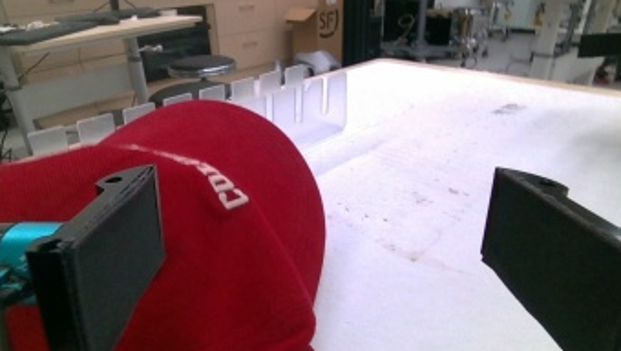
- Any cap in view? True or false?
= true
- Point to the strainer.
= not in the image
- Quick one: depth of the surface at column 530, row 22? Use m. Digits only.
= 4.645
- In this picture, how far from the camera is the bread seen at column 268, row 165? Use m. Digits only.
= not in view
